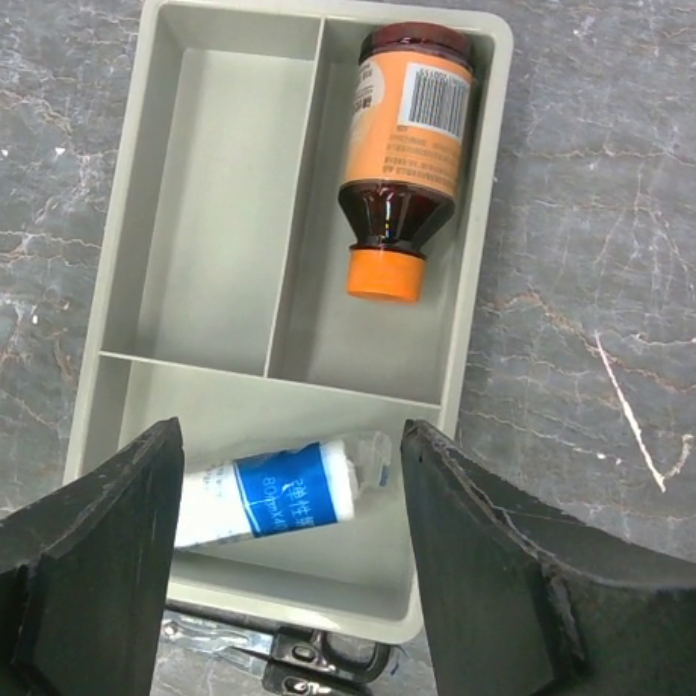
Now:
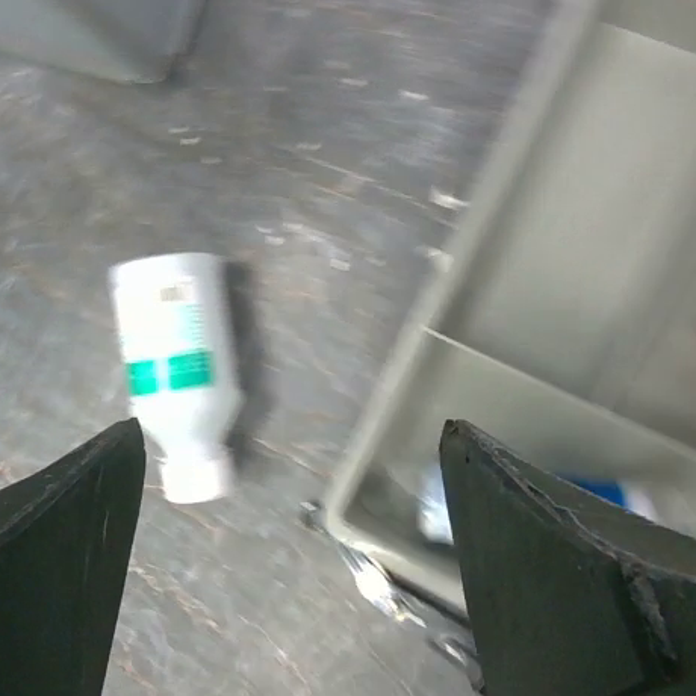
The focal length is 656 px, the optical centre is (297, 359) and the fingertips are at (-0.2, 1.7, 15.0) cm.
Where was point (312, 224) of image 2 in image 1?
[1, 289]
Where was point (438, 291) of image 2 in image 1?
[96, 314]
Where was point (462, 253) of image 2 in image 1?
[104, 273]
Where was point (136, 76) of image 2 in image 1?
out of view
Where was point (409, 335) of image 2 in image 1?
[82, 362]
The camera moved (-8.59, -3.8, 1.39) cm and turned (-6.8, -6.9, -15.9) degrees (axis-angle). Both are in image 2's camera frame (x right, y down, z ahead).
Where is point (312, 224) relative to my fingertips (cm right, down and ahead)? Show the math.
In image 1: (1, 289)
Lens distortion: small
Corrected for the turn = (1, 289) rotated by (6.8, 6.9, 15.9) degrees = (124, 147)
Disparity in x = 124 - 312 = -188 px
Pixels from centre = 124 - 297 = -173 px
Depth = (focal length * move right - pixels from centre * move ahead) / disparity = (656 * (-8.59) - (-173) * 1.39) / (-188) = (-5635.04 - (-240.47)) / (-188) = -5394.57 / (-188) = 28.7 cm
Right of the camera = (x - centre x) * depth / focal length = (312 - 297) * 28.7 / 656 = 0.7 cm
Down from the camera = (y - centre y) * depth / focal length = (224 - 359) * 28.7 / 656 = -5.9 cm
From the fingertips = (right, down, depth) - fingertips = (0.7, -5.9, 28.7) - (-0.2, 1.7, 15.0) = (0.9, -7.6, 13.7) cm
Would closing now pinch that exact spot? no
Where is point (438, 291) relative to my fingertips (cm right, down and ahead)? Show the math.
In image 1: (96, 314)
Lens distortion: small
Corrected for the turn = (96, 314) rotated by (6.8, 6.9, 15.9) degrees = (206, 195)
Disparity in x = 206 - 438 = -232 px
Pixels from centre = 206 - 297 = -91 px
Depth = (focal length * move right - pixels from centre * move ahead) / disparity = (656 * (-8.59) - (-91) * 1.39) / (-232) = (-5635.04 - (-126.49)) / (-232) = -5508.55 / (-232) = 23.7 cm
Right of the camera = (x - centre x) * depth / focal length = (438 - 297) * 23.7 / 656 = 5.1 cm
Down from the camera = (y - centre y) * depth / focal length = (291 - 359) * 23.7 / 656 = -2.5 cm
From the fingertips = (right, down, depth) - fingertips = (5.1, -2.5, 23.7) - (-0.2, 1.7, 15.0) = (5.3, -4.2, 8.7) cm
Would closing now pinch that exact spot? no
